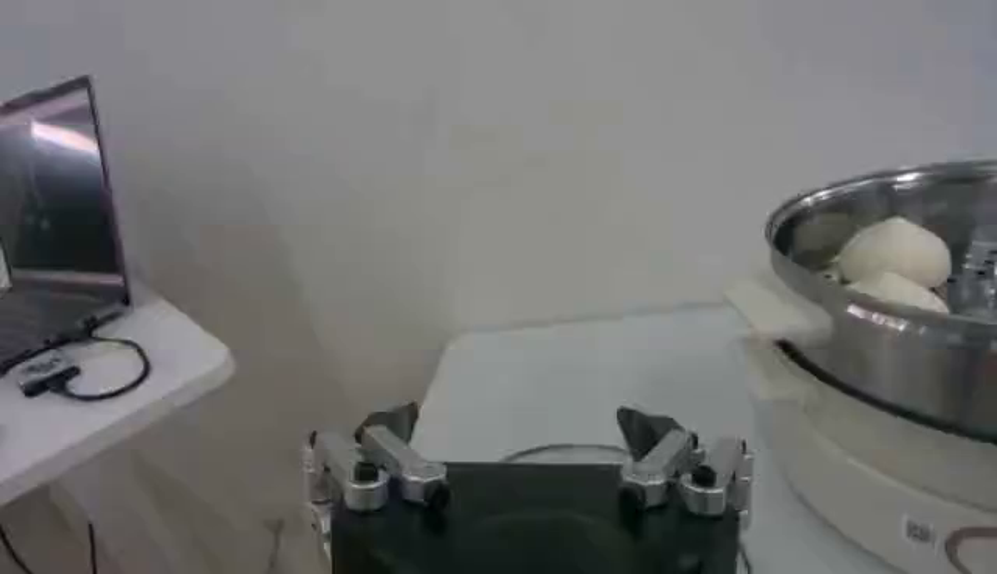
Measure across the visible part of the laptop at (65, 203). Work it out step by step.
Physical size ≈ 29.7 cm
Edge pixels: (65, 83), (65, 339)
Size in the image = 339 - 83 = 256 px
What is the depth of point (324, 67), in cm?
69.4
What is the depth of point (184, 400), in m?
0.41
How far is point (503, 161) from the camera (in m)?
0.71
